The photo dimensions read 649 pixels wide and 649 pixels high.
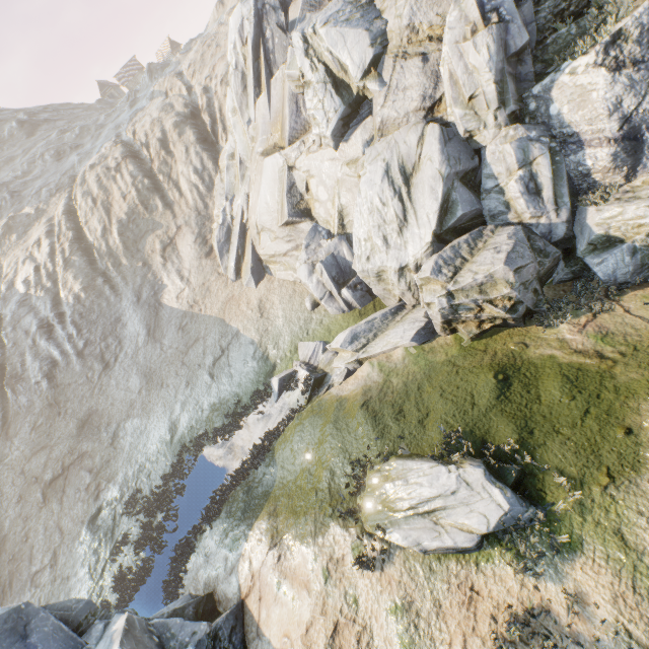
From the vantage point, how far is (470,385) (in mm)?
9500

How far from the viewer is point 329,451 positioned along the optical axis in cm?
1111

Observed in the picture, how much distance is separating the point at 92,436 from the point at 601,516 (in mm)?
26447

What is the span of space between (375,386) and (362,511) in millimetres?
4262

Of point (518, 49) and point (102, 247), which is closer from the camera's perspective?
point (518, 49)

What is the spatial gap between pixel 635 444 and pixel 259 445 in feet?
41.3

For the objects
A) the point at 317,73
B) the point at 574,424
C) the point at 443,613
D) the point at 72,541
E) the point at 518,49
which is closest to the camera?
the point at 443,613

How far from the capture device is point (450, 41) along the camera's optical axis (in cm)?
1013

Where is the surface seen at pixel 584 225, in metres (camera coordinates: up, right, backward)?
(2.89, 7.60, -9.48)

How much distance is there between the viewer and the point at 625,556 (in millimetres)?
5578

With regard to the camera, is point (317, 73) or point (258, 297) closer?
point (317, 73)

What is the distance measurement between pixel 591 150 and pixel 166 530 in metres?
21.7

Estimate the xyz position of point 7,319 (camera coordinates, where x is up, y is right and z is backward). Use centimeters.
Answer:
(42, -2898, -2967)

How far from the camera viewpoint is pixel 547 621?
555 cm

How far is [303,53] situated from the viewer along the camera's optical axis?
48.8ft

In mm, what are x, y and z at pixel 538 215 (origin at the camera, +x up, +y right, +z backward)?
(3378, 6646, -10055)

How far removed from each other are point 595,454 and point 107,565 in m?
20.8

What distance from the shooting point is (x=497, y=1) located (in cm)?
934

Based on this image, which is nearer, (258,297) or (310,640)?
(310,640)

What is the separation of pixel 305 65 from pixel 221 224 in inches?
499

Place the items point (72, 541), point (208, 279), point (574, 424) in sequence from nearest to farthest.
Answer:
1. point (574, 424)
2. point (72, 541)
3. point (208, 279)

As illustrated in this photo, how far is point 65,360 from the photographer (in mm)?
25875

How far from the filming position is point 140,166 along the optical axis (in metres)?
33.4
